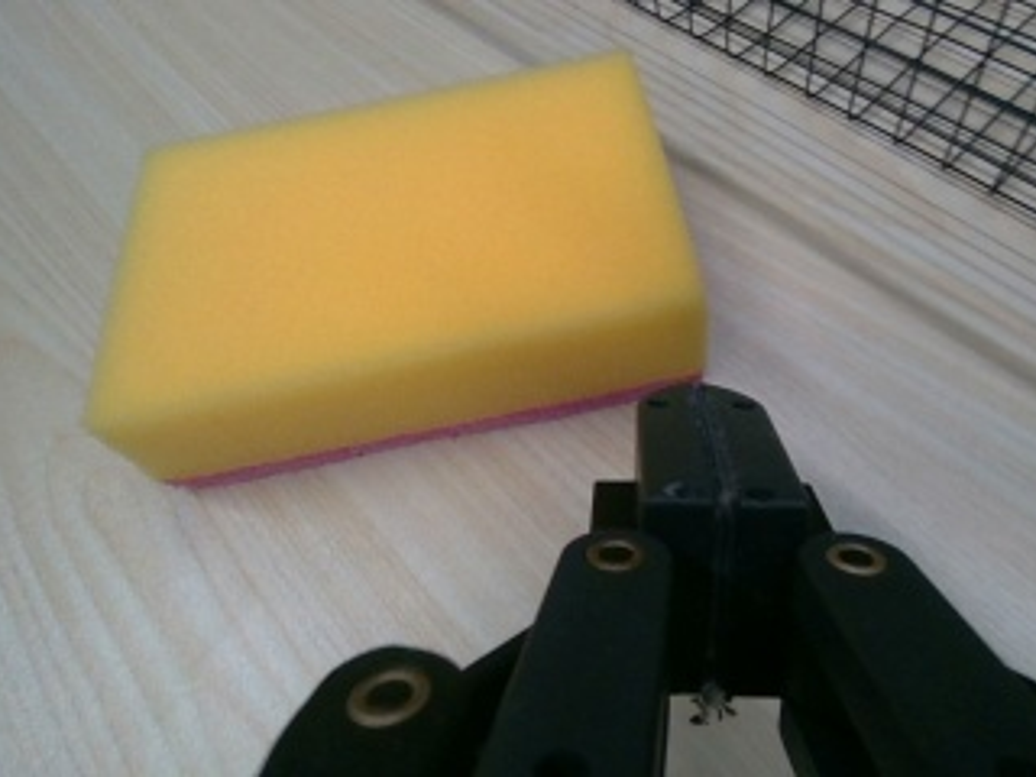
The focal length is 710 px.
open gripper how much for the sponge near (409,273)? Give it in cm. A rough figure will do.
7cm
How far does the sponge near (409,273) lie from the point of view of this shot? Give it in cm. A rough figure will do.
13cm
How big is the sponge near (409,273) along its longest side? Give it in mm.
106mm
